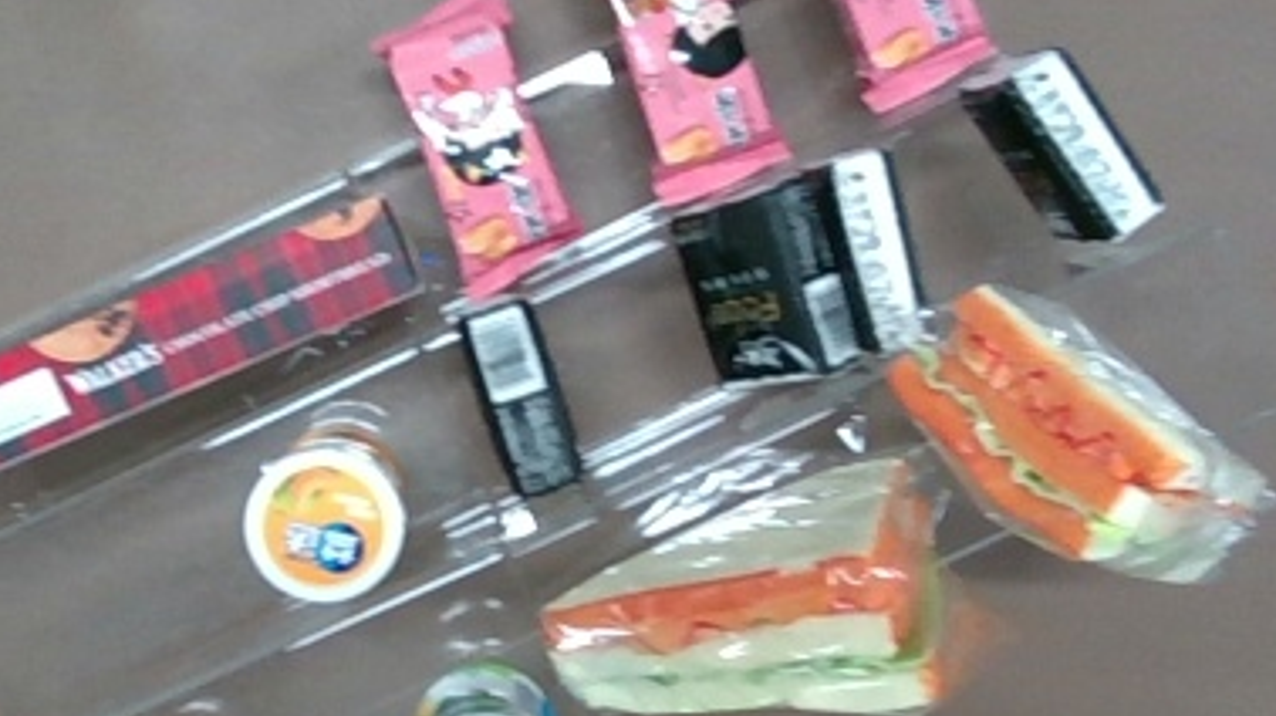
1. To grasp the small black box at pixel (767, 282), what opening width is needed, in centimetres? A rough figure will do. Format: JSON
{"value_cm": 6}
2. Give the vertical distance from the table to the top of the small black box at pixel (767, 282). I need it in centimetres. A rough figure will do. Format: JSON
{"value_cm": 15}
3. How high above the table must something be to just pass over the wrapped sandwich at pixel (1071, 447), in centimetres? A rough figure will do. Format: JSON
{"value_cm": 26}
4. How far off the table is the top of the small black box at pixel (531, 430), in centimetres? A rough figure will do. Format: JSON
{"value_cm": 15}
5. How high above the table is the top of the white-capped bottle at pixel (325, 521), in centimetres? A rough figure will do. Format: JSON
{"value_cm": 17}
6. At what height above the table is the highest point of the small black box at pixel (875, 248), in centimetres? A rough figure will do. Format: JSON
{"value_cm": 15}
